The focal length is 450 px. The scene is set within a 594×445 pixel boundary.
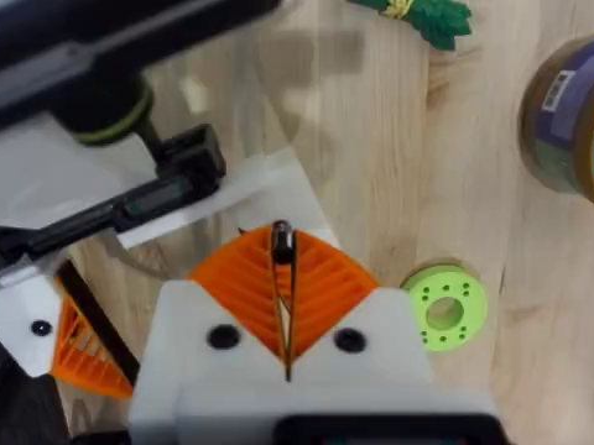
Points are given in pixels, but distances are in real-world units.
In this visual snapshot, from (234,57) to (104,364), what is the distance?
0.790ft

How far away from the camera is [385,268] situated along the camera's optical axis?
438mm

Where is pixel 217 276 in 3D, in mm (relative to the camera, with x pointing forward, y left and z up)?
(169, 30, -20)

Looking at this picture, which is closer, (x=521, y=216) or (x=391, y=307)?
(x=391, y=307)

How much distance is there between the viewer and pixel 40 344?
8.93 inches

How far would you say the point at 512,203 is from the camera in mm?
430

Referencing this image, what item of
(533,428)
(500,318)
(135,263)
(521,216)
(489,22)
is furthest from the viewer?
(533,428)

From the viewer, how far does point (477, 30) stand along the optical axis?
370 millimetres

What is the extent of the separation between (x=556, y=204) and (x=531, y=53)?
14.4cm

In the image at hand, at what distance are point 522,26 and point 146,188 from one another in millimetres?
341

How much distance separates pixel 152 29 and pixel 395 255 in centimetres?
39.0

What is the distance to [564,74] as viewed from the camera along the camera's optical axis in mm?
348

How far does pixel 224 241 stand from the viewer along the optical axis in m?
0.408

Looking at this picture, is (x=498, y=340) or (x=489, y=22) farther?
(x=498, y=340)

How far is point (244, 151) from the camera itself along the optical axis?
0.380 meters

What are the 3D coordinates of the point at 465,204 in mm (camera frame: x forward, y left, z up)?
(425, -155, 17)

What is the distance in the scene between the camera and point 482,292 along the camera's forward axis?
44.0 cm

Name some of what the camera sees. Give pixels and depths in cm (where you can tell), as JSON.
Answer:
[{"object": "bucket", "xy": [568, 118], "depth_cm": 33.2}, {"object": "small screw", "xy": [281, 239], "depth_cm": 18.4}, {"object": "vegetable", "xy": [418, 15]}]
